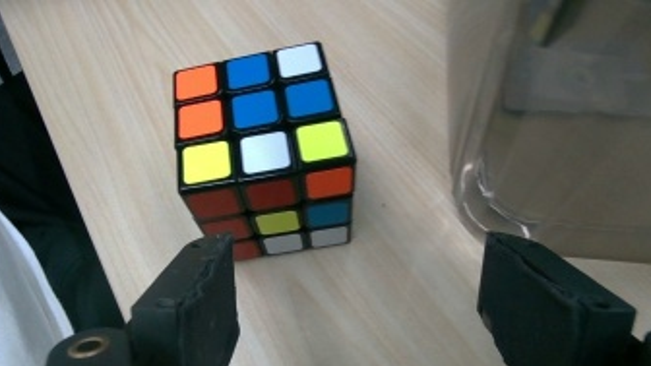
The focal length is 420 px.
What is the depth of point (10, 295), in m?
0.201
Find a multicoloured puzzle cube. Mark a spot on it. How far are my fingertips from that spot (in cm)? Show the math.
Where the fingertips would meet: pixel (354, 256), depth ~ 11.2 cm
Multicoloured puzzle cube: pixel (266, 155), depth ~ 13.2 cm
Forward = object depth - fingertip depth = 13.2 - 11.2 = 2.0 cm
Right of the fingertips ~ -2.6 cm
Down from the fingertips ~ -3.0 cm
Total distance = sqrt(forward**2 + right**2 + down**2) = sqrt(2.0**2 + (-2.6)**2 + (-3.0)**2) = 4.4 cm
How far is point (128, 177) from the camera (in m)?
0.203
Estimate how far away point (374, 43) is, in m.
0.234
